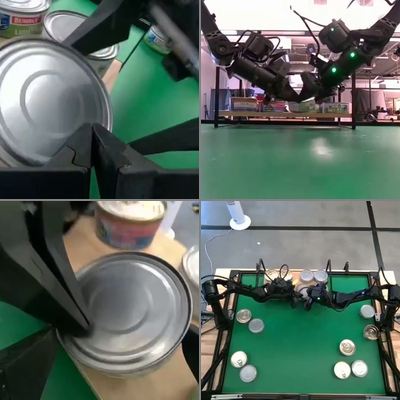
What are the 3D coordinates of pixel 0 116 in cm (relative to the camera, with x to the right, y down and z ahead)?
(-5.4, 1.0, 9.2)

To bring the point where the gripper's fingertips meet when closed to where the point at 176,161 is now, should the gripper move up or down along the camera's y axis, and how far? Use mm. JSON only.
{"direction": "down", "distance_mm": 51}

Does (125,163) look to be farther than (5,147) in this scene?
No

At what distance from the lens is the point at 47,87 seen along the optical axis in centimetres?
11.2

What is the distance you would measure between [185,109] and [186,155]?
0.267 ft

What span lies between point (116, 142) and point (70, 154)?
22 mm

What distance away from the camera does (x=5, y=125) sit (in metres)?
0.092

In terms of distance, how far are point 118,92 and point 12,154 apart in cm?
17.5

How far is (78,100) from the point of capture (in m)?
0.121

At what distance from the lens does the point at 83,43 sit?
142 millimetres

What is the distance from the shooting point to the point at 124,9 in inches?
5.56

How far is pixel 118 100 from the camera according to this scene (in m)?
0.236

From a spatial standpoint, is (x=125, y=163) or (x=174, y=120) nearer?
(x=125, y=163)

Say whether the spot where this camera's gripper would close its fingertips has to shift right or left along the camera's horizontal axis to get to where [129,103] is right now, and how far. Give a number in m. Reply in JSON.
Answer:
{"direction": "right", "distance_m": 0.042}

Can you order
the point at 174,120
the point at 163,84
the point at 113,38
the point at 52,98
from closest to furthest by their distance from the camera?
the point at 52,98 < the point at 113,38 < the point at 174,120 < the point at 163,84

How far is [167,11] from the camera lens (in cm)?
14.6

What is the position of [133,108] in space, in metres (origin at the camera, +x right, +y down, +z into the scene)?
(0.042, 0.011, 0.239)

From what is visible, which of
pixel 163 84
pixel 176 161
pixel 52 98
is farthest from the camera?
pixel 163 84

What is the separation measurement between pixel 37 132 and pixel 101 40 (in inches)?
3.61

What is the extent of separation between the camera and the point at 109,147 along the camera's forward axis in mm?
74

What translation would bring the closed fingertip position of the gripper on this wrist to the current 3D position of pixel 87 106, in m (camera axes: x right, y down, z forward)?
(-0.004, -0.015, 0.013)

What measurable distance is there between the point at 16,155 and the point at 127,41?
0.301m

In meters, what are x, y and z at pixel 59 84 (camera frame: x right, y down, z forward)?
(-0.026, -0.010, 0.117)

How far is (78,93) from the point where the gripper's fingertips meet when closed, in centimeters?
2.9

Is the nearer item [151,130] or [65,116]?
[65,116]

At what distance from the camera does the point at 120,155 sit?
2.66 inches

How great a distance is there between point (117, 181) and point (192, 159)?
20.4 centimetres
